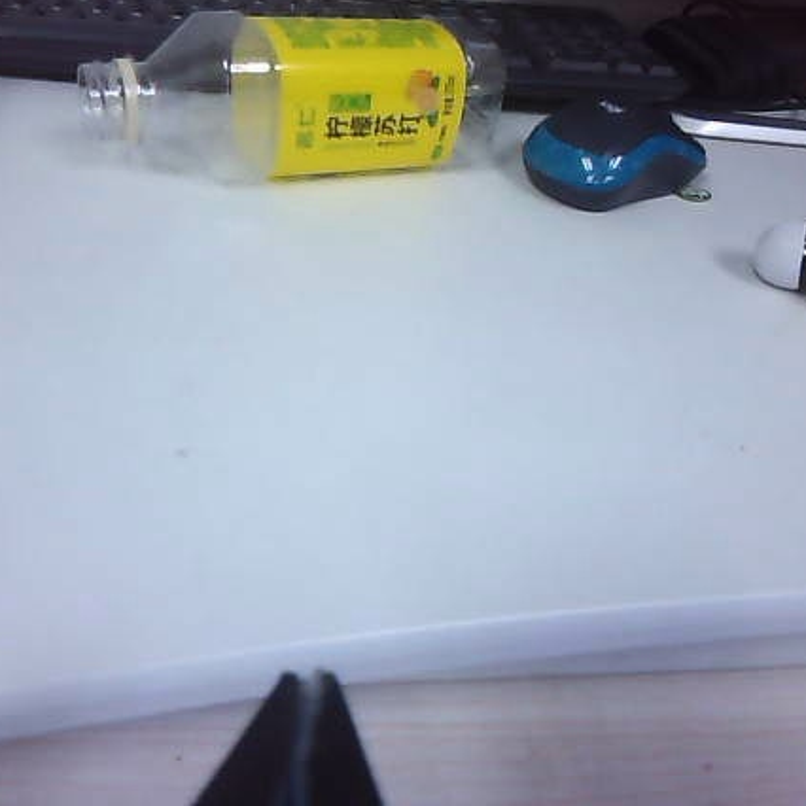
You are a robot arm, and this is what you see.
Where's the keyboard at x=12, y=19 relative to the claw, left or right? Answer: The keyboard? left.
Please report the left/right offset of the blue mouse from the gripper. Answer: About 9.4 centimetres to the right, I think.
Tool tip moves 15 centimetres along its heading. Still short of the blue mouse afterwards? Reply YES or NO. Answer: YES
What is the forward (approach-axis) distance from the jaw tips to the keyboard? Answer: About 37.7 centimetres.
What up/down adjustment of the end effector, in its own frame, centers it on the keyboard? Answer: Offset is 1.8 centimetres up.
